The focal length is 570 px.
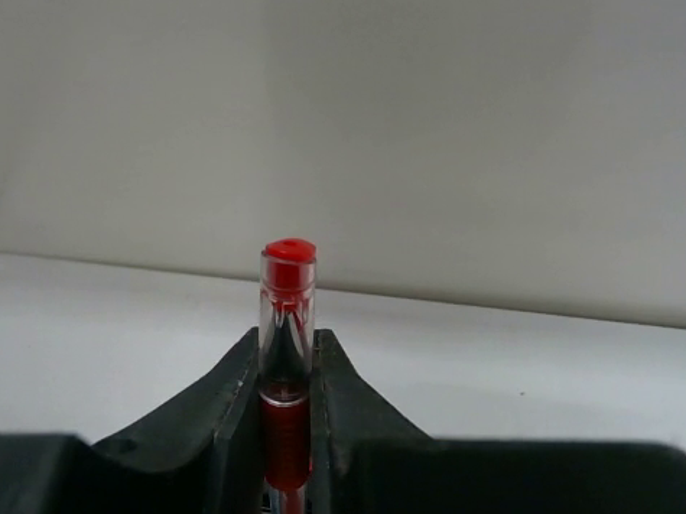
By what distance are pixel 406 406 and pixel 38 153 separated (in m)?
0.26

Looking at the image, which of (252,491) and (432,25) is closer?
(252,491)

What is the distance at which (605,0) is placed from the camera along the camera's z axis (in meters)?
0.21

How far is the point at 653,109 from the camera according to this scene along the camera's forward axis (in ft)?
0.81

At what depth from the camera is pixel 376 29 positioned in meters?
0.23

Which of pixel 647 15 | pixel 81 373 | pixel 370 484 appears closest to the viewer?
pixel 370 484

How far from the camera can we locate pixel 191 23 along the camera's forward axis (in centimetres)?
22.8

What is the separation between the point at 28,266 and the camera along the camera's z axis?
15.01 inches

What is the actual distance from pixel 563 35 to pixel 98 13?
184 mm

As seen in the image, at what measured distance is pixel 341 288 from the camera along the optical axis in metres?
0.38

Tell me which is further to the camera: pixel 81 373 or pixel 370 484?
pixel 81 373

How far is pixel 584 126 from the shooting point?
0.845ft

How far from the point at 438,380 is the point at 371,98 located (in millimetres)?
186

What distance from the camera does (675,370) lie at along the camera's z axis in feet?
1.22

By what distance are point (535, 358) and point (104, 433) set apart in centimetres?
27.2

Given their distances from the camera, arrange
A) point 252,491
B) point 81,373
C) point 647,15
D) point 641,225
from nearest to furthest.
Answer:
point 252,491 < point 647,15 < point 641,225 < point 81,373

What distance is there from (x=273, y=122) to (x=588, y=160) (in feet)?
0.49

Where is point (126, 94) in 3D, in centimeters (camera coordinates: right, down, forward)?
(-10.1, -7.6, 26.0)

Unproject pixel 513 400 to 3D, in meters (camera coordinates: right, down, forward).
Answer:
(0.105, 0.089, 0.353)

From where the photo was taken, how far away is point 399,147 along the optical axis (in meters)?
0.28

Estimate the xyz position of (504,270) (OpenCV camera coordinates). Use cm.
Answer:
(9.9, 0.9, 35.2)

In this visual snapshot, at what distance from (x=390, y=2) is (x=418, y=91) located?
0.04m

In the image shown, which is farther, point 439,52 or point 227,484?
point 439,52
